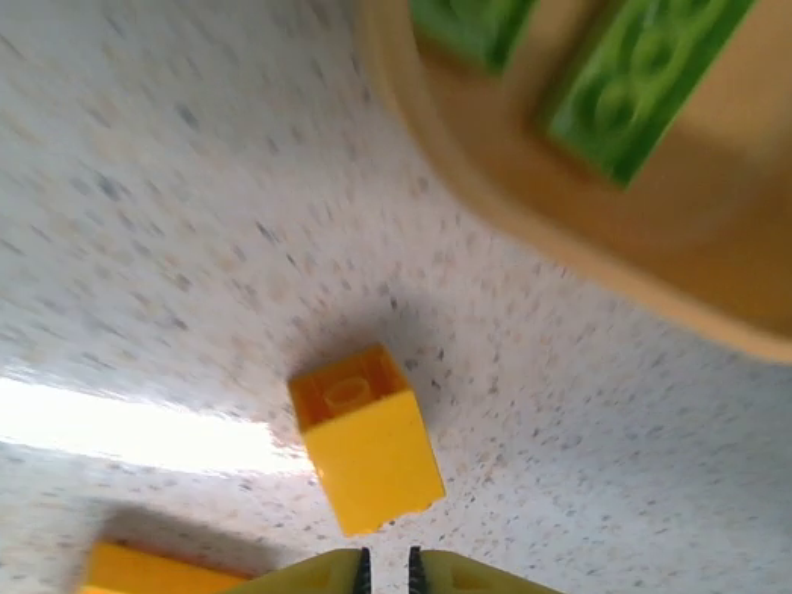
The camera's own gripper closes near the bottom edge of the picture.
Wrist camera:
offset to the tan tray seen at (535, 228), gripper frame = right 26 mm / up 46 mm / forward 40 mm
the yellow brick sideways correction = left 7 mm
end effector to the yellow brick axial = 62 mm
